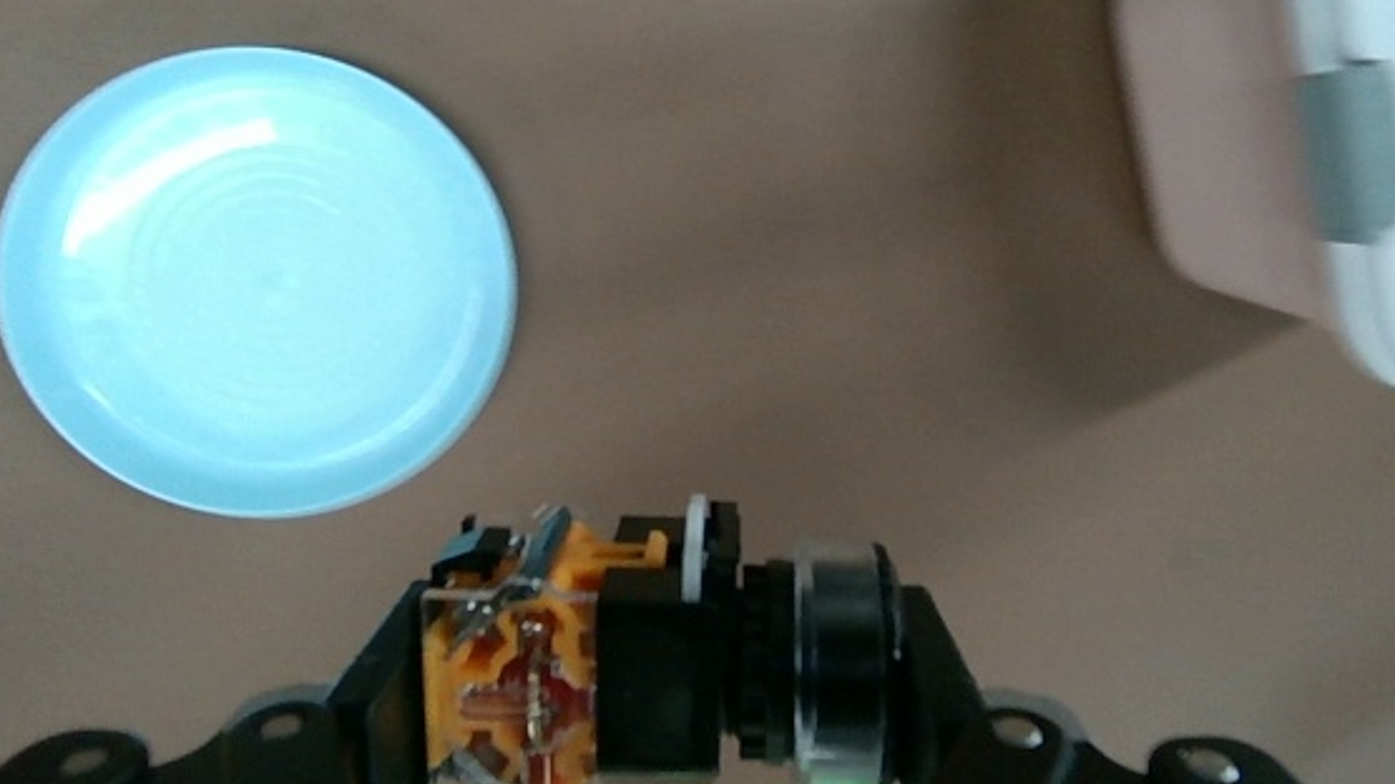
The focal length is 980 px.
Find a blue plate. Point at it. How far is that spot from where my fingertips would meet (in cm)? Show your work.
Where the fingertips would meet: pixel (668, 657), depth ≈ 16.4 cm
Blue plate: pixel (255, 260), depth ≈ 38.4 cm
Ahead = object depth - fingertip depth = 38.4 - 16.4 = 22.0 cm
Right of the fingertips ≈ -17.7 cm
Down from the fingertips ≈ -7.4 cm
Total distance = sqrt(ahead^2 + right^2 + down^2) = sqrt(22.0^2 + (-17.7)^2 + (-7.4)^2) = 29.2 cm
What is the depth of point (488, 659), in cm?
12.8
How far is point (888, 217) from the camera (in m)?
0.473
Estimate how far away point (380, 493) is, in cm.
42.3
